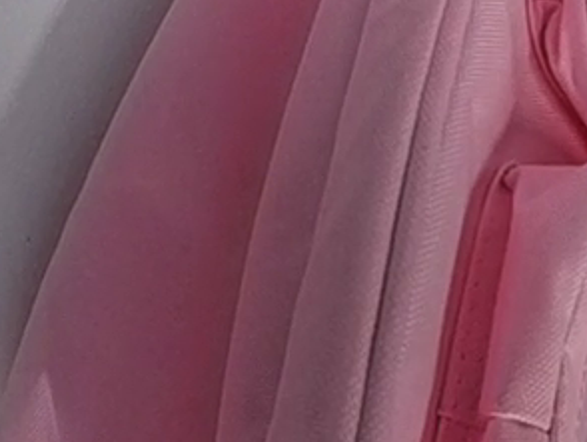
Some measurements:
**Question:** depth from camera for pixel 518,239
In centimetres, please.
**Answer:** 12.2

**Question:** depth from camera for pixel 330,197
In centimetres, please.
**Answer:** 10.4

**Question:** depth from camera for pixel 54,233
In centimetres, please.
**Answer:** 19.3

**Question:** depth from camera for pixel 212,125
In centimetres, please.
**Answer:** 18.2

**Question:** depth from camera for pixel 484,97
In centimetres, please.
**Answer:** 12.1

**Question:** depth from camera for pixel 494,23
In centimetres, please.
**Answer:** 12.4

